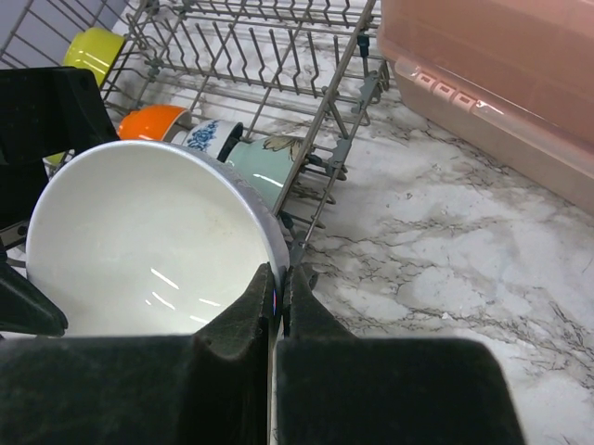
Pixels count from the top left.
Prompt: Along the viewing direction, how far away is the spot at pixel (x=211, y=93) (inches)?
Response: 21.9 inches

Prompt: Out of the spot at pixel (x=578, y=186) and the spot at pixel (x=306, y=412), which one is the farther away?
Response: The spot at pixel (x=578, y=186)

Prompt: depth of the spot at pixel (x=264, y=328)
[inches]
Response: 3.3 inches

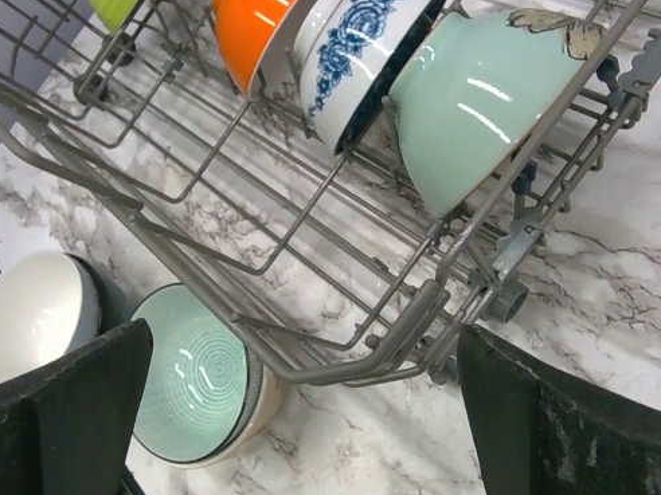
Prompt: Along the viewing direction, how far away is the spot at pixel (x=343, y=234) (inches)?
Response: 15.6 inches

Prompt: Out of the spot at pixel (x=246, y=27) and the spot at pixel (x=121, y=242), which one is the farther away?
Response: The spot at pixel (x=121, y=242)

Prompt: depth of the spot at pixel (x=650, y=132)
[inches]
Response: 12.9 inches

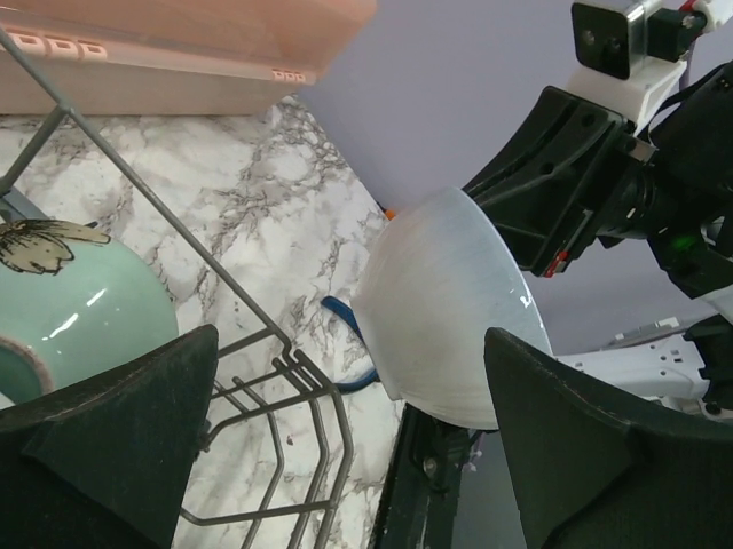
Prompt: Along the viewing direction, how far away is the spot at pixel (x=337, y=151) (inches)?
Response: 29.0 inches

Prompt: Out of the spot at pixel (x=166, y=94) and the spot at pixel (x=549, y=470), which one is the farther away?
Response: The spot at pixel (x=166, y=94)

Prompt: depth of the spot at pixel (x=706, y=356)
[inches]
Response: 19.6 inches

